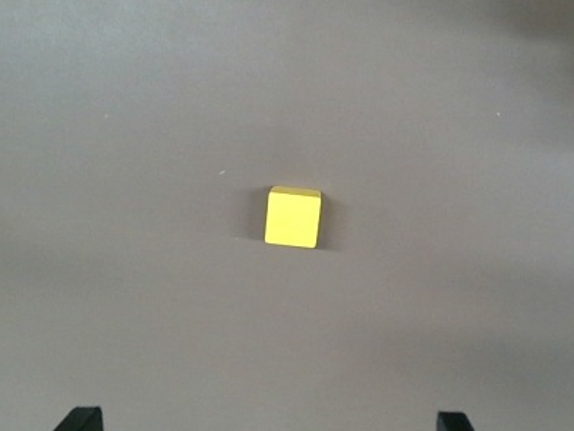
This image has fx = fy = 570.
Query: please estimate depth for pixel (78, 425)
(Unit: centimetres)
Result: 13.8 cm
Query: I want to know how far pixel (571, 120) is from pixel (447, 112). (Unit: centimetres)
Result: 12.4 cm
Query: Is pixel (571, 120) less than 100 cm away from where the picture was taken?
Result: yes
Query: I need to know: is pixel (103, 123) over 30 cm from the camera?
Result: yes
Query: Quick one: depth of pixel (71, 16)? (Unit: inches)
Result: 22.4 in
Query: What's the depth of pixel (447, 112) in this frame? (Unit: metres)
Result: 0.558 m
